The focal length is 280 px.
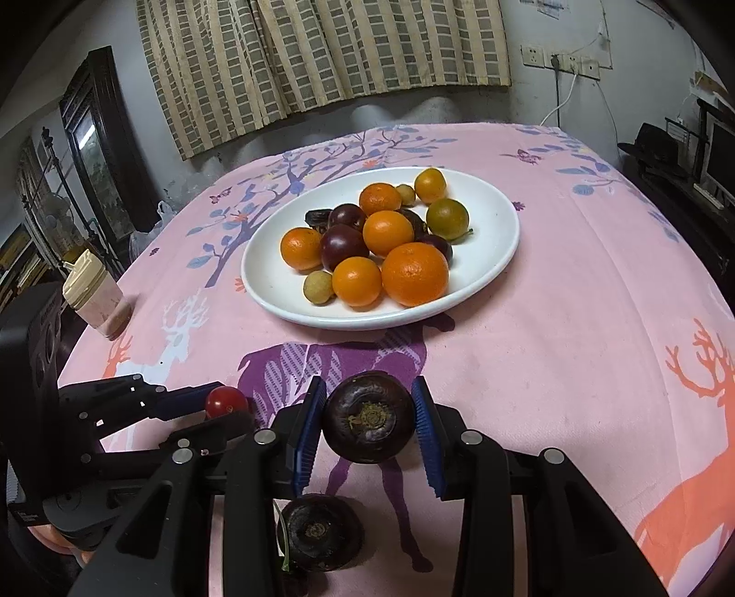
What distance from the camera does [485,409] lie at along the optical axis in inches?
5.59

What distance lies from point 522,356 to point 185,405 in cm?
22.1

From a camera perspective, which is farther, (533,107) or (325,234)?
(533,107)

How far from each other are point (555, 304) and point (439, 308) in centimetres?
9.5

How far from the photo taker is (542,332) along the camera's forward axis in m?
0.162

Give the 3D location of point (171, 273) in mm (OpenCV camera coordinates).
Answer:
(-299, -59, 348)

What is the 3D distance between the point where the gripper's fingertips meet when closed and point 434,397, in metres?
0.047

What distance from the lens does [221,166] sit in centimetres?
110.8

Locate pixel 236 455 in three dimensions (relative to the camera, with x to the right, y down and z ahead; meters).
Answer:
(-0.037, 0.040, 0.065)

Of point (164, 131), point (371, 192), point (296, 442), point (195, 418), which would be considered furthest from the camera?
point (164, 131)

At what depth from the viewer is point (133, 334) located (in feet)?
0.896

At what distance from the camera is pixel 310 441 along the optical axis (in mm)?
85

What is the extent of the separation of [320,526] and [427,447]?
0.073 meters

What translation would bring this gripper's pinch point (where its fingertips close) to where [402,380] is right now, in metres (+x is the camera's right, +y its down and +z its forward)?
(0.019, 0.005, 0.039)

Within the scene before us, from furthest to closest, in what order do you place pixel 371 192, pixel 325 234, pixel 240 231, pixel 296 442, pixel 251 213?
1. pixel 251 213
2. pixel 240 231
3. pixel 371 192
4. pixel 325 234
5. pixel 296 442

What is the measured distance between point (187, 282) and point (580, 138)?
1311 millimetres

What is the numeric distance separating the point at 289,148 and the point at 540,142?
98.9 cm

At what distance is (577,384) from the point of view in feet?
0.432

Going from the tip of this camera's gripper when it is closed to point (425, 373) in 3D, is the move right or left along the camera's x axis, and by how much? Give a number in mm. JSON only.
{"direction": "right", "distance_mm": 33}

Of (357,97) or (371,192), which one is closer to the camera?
(371,192)

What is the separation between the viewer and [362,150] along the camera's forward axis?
1.595 ft

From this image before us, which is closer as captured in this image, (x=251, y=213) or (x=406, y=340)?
(x=406, y=340)

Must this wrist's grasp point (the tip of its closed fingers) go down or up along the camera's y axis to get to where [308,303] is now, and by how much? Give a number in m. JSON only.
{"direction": "up", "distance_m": 0.044}

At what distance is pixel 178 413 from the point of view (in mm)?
149

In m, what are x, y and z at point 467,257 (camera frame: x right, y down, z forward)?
(0.082, -0.046, 0.224)

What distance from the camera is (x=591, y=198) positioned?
0.238 metres

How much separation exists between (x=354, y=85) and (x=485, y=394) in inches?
42.66
